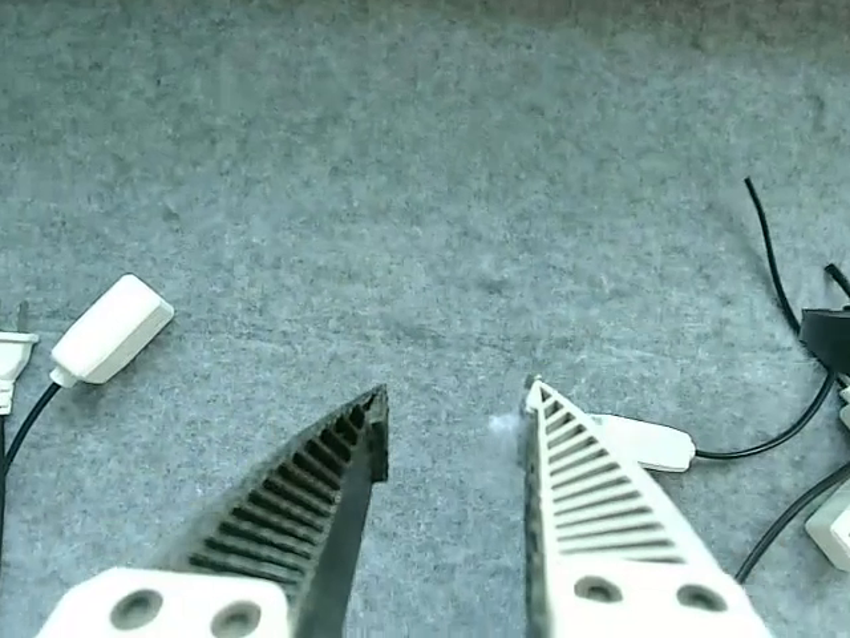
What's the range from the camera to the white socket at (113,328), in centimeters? 25.9 cm.
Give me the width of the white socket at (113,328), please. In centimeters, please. 2.8 cm.
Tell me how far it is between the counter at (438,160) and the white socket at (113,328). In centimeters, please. 18.1 cm.
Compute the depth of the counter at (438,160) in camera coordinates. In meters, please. 0.326 m.
